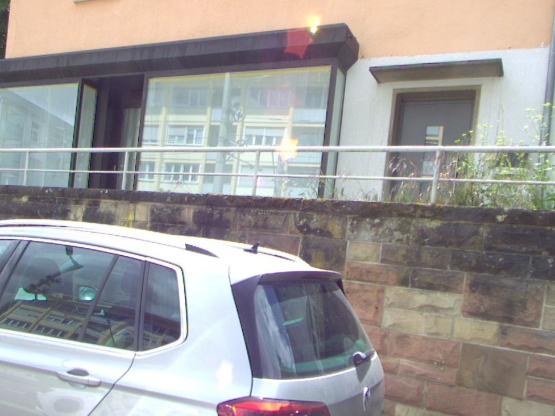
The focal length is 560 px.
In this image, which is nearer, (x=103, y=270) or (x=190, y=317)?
(x=190, y=317)

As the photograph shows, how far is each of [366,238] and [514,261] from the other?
105cm

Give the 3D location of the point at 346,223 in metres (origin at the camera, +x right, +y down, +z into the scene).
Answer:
(0.54, 0.13, 4.52)

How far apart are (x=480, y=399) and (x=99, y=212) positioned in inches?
155

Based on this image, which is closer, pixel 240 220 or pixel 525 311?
pixel 525 311

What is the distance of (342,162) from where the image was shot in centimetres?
884

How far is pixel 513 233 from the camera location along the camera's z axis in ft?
13.1

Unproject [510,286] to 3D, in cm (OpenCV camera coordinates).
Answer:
(158, 53, 391)

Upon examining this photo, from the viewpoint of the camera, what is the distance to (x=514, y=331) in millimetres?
3877

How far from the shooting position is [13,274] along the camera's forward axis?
2695 millimetres

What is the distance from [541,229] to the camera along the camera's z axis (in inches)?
155

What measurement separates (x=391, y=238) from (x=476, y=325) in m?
0.85

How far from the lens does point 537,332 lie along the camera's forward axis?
382 cm

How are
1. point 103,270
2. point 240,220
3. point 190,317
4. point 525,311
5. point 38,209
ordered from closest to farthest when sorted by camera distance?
point 190,317
point 103,270
point 525,311
point 240,220
point 38,209

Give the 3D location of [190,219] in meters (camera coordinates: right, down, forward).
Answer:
(-0.83, 0.11, 5.23)

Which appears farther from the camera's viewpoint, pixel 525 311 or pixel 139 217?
pixel 139 217

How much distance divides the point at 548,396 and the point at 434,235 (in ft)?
4.20

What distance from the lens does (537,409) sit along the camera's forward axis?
3.76 meters

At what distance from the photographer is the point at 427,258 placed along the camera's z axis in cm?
422

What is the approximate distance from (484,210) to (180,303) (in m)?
2.90

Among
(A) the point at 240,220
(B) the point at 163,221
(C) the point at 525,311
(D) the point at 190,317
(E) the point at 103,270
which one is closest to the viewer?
(D) the point at 190,317

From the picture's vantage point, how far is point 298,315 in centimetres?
234

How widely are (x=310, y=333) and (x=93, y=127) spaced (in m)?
9.39
